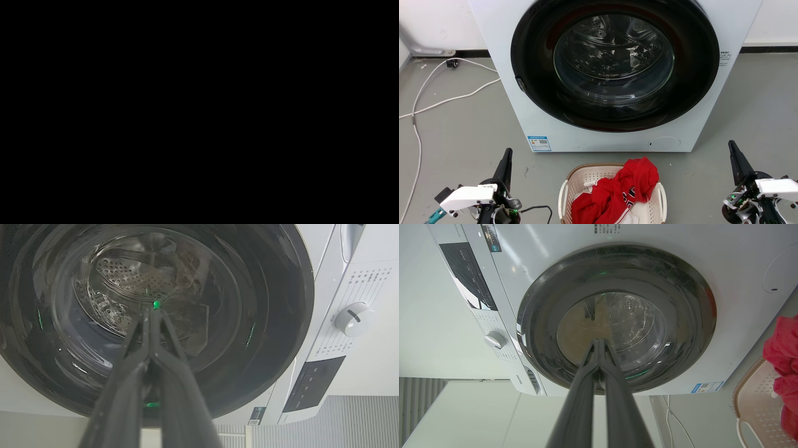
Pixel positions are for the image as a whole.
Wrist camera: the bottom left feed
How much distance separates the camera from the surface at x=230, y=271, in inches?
15.0 inches

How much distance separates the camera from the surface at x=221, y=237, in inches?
13.5 inches

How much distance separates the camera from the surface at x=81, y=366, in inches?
18.6 inches

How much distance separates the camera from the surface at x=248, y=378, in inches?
19.2 inches

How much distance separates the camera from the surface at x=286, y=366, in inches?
18.5 inches

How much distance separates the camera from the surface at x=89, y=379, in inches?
19.0 inches

